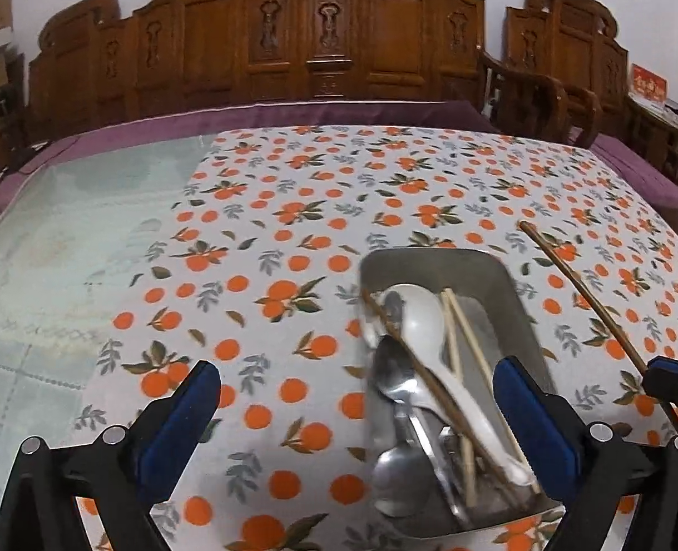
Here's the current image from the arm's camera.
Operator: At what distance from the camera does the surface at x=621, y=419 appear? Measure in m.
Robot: 0.198 m
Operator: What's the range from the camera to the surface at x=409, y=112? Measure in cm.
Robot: 102.7 cm
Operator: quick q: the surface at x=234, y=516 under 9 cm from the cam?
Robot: nope
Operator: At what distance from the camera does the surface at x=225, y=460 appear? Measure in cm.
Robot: 20.0 cm
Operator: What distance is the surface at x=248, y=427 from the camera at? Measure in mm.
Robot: 218 mm
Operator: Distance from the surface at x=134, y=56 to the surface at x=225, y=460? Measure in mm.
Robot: 1502 mm
